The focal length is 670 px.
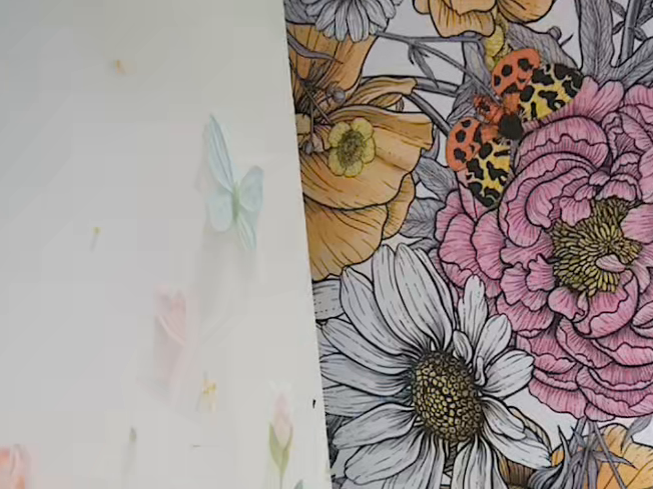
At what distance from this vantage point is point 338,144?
2.570ft

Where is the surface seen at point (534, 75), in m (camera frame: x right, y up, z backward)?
(0.219, 0.159, -0.720)

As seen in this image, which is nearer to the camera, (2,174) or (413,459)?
(2,174)

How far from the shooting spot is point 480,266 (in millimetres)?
743

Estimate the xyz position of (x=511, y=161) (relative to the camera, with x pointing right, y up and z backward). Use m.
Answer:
(0.200, 0.078, -0.729)

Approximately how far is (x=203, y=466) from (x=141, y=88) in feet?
0.799

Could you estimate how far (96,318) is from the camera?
1.274 feet

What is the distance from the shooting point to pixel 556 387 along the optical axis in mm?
723

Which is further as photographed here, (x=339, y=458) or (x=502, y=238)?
(x=339, y=458)

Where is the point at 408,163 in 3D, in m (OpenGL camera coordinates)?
(0.093, 0.078, -0.762)

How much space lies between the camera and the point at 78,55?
40.8 centimetres

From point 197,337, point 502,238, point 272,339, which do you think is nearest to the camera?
point 197,337

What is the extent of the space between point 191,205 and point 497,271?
1.217ft

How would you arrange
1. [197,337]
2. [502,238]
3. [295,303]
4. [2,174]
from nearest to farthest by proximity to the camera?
[2,174]
[197,337]
[295,303]
[502,238]

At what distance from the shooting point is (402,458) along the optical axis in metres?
0.778

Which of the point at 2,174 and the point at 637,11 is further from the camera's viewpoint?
the point at 637,11

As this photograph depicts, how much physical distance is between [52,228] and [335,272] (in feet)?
1.485

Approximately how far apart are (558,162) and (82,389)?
21.07 inches

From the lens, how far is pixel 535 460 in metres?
0.733

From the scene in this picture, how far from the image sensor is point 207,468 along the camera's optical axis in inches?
19.00

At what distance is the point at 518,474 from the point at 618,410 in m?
0.132

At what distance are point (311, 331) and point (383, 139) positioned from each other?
0.707ft

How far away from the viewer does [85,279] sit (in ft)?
1.260
